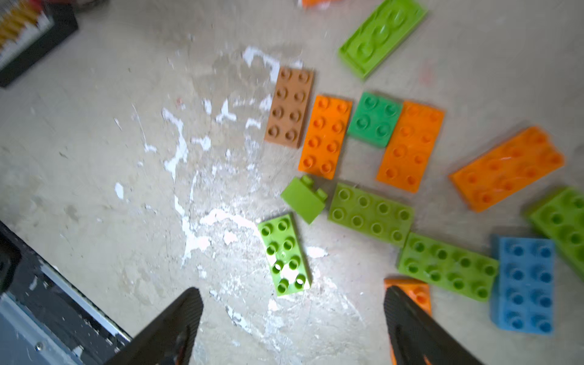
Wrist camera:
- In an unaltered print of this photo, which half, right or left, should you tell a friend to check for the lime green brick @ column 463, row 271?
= right
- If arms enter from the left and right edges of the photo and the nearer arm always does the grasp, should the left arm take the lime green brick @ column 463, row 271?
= no
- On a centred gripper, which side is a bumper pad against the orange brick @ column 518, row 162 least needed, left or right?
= left
